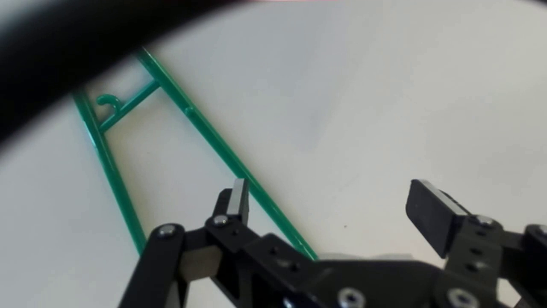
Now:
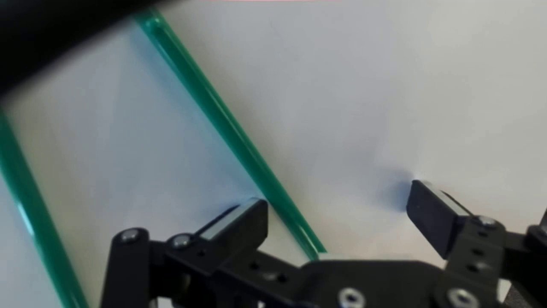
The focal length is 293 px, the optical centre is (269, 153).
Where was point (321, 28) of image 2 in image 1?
[433, 66]
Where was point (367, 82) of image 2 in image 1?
[456, 106]
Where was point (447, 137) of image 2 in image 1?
[506, 156]
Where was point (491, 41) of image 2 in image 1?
out of view
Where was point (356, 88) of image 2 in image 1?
[448, 109]
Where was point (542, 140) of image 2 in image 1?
out of view
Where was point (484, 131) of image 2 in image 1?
[536, 158]
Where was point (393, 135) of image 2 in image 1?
[466, 146]
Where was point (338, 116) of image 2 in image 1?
[431, 126]
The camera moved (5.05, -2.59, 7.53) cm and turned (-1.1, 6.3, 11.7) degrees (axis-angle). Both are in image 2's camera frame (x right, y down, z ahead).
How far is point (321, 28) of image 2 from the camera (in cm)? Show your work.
Same point in image 1: (433, 66)
Lens distortion: small
Without the rotation = (433, 66) rotated by (1.1, -6.3, -11.7) degrees = (374, 37)
Disparity in x = 374 - 321 = 53 px
Pixels from centre = 374 - 269 = 105 px
Depth = (focal length * move right - pixels from centre * move ahead) / disparity = (293 * 5.05 - 105 * 7.53) / 53 = (1479.65 - 790.65) / 53 = 689 / 53 = 13.0 cm
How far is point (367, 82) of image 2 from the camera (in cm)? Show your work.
Same point in image 1: (456, 106)
Lens distortion: small
Without the rotation = (456, 106) rotated by (1.1, -6.3, -11.7) degrees = (401, 71)
Disparity in x = 401 - 367 = 34 px
Pixels from centre = 401 - 269 = 132 px
Depth = (focal length * move right - pixels from centre * move ahead) / disparity = (293 * 5.05 - 132 * 7.53) / 34 = (1479.65 - 993.96) / 34 = 485.69 / 34 = 14.3 cm
